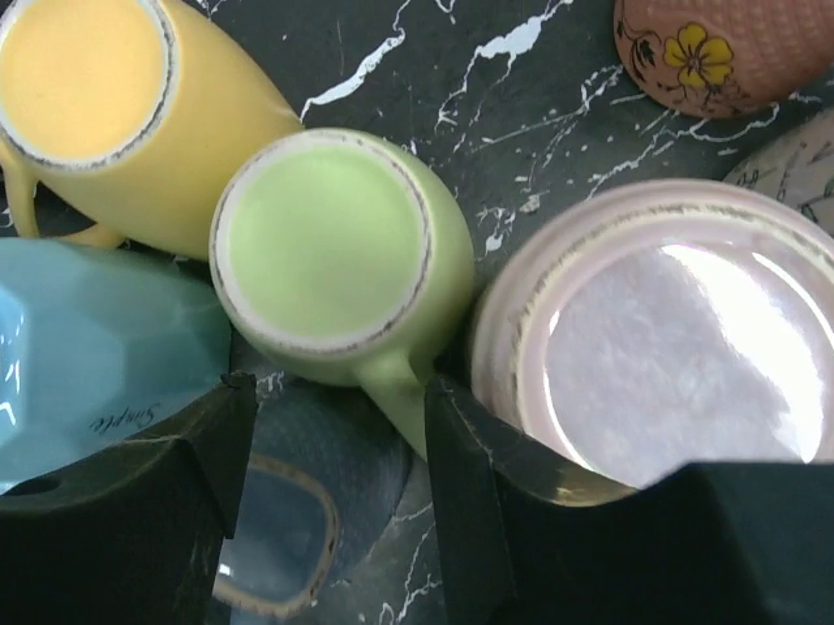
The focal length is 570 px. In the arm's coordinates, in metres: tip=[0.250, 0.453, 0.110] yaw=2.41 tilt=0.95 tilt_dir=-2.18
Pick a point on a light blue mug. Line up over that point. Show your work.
Light blue mug: at (29, 345)
Going straight down, the gripper lands at: (336, 385)
Offset right in the image ≈ -0.075 m
Offset up in the image ≈ 0.010 m
Image right, in the arm's axes = (cos(yaw), sin(yaw)) = (cos(2.41), sin(2.41)) = (-0.744, 0.668)
Image up, in the arm's axes = (-sin(yaw), cos(yaw)) = (-0.668, -0.744)
Move = offset right × image right + offset up × image up = -0.075 × (-0.744, 0.668) + 0.010 × (-0.668, -0.744) = (0.049, -0.058) m
New position = tip + move = (0.250, 0.453) + (0.049, -0.058) = (0.299, 0.395) m
Distance to move = √(0.049² + (-0.058)²) = 0.076 m
Already lined up (within 0.02 m)? 0.076 ≥ 0.02, so no
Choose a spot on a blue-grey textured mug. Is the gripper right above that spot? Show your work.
Blue-grey textured mug: at (329, 452)
Going straight down, the gripper lands at: (336, 385)
Offset right in the image ≈ -0.008 m
Offset up in the image ≈ -0.022 m
Image right, in the arm's axes = (cos(yaw), sin(yaw)) = (cos(2.41), sin(2.41)) = (-0.744, 0.668)
Image up, in the arm's axes = (-sin(yaw), cos(yaw)) = (-0.668, -0.744)
Move = offset right × image right + offset up × image up = -0.008 × (-0.744, 0.668) + (-0.022) × (-0.668, -0.744) = (0.021, 0.011) m
New position = tip + move = (0.250, 0.453) + (0.021, 0.011) = (0.271, 0.464) m
Distance to move = √(0.021² + 0.011²) = 0.024 m
Lined up (within 0.02 m)? 0.024 ≥ 0.02, so no
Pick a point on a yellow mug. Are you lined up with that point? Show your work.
Yellow mug: at (136, 107)
Going straight down, the gripper lands at: (336, 385)
Offset right in the image ≈ -0.049 m
Offset up in the image ≈ 0.072 m
Image right, in the arm's axes = (cos(yaw), sin(yaw)) = (cos(2.41), sin(2.41)) = (-0.744, 0.668)
Image up, in the arm's axes = (-sin(yaw), cos(yaw)) = (-0.668, -0.744)
Move = offset right × image right + offset up × image up = -0.049 × (-0.744, 0.668) + 0.072 × (-0.668, -0.744) = (-0.012, -0.086) m
New position = tip + move = (0.250, 0.453) + (-0.012, -0.086) = (0.238, 0.367) m
Distance to move = √((-0.012)² + (-0.086)²) = 0.087 m
Lined up (within 0.02 m)? 0.087 ≥ 0.02, so no
